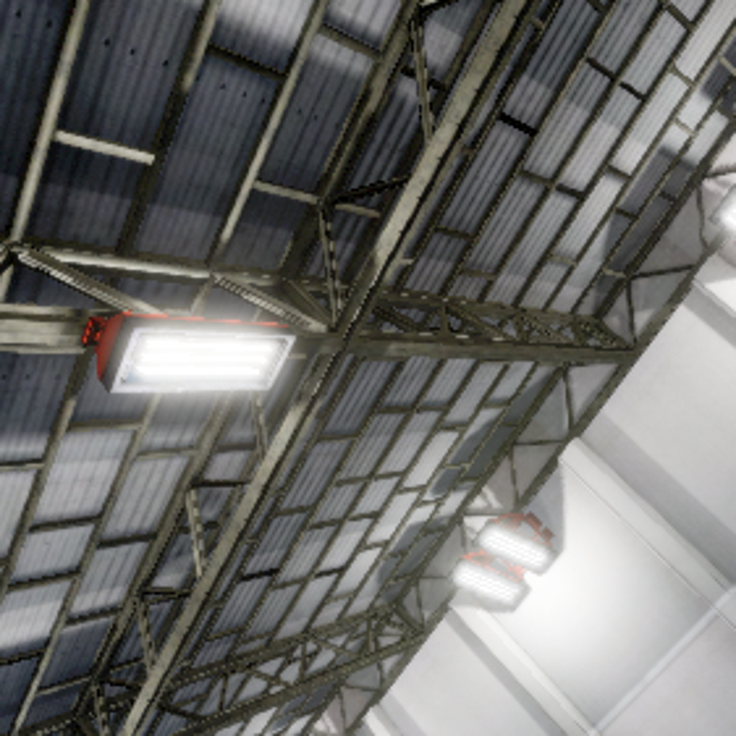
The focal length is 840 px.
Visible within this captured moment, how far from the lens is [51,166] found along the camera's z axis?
7.18 m

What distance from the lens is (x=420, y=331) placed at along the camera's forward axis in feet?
33.6

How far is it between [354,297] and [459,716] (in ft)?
38.5

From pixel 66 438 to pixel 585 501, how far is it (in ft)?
31.3

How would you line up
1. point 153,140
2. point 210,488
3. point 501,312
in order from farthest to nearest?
point 501,312
point 210,488
point 153,140

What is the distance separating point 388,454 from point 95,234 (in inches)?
263

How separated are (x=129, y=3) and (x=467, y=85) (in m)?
2.73

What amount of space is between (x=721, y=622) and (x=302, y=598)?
7.49 metres

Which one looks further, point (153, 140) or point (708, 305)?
point (708, 305)

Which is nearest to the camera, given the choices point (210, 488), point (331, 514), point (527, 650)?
point (210, 488)

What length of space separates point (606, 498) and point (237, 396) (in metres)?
7.67

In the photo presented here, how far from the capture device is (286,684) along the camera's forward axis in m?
14.7

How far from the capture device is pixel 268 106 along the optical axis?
808 centimetres

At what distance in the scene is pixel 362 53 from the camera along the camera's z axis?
8279 mm

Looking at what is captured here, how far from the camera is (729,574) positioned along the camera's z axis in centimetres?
1332

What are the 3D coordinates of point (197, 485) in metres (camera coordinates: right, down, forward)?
(-2.01, 1.49, 10.40)

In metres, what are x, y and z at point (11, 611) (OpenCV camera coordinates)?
(-4.15, 2.93, 10.10)

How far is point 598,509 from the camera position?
1496 cm

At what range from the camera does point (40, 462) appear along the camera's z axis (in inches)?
349

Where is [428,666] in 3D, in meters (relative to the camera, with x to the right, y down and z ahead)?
(1.31, 6.55, 17.49)

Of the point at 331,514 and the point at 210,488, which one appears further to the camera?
the point at 331,514

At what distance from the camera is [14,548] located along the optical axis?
30.7 ft

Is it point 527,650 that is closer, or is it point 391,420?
point 391,420
